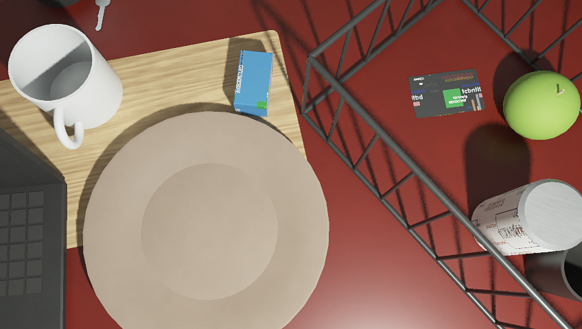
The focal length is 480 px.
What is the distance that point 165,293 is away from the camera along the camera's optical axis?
0.527m

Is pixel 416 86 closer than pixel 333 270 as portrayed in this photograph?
No

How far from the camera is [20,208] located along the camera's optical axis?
539 mm

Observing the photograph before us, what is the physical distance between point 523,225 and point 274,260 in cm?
25.5

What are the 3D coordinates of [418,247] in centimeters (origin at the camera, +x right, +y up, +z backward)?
(14.6, -9.5, -54.9)

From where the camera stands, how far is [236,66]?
23.42 inches

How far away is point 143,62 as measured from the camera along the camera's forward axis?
23.40 inches

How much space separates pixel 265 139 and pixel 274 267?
0.145 meters

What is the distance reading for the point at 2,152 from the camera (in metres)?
0.457

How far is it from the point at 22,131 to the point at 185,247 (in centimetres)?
24.2

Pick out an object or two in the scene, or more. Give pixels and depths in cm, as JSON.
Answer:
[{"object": "card", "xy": [446, 93], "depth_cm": 59.1}, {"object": "plate", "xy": [206, 227], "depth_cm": 54.6}, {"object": "can", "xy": [532, 218], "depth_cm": 43.5}, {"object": "mug", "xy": [60, 74], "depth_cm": 58.5}]

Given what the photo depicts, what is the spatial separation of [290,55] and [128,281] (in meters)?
0.326

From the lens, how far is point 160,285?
20.85 inches

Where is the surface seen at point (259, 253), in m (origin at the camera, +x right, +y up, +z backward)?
(-0.036, -0.100, -0.540)

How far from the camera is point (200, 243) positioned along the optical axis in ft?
1.777

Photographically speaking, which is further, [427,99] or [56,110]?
[427,99]

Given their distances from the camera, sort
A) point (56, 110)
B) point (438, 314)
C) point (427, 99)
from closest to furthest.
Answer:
1. point (56, 110)
2. point (438, 314)
3. point (427, 99)

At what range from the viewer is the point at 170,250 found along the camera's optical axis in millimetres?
539
